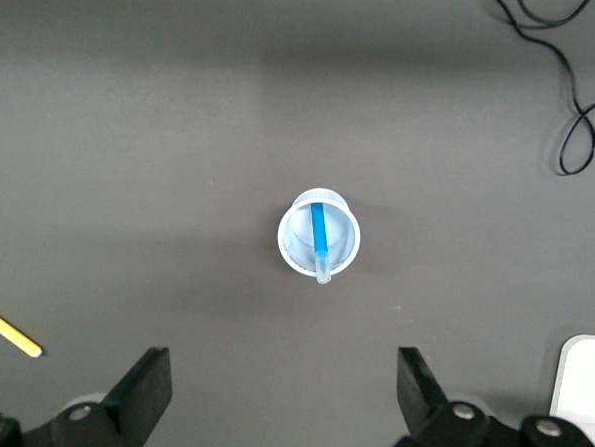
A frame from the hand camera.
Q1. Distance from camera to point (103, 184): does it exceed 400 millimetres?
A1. Yep.

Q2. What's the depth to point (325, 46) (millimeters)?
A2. Around 486 millimetres.

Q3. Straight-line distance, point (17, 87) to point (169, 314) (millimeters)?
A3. Around 378 millimetres.

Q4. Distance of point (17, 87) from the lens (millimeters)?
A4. Around 533 millimetres.

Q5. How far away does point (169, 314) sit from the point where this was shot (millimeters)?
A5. Around 576 millimetres.

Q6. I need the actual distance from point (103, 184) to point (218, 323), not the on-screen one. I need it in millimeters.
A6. Around 257 millimetres.

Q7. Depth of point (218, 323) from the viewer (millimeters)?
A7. Around 571 millimetres.

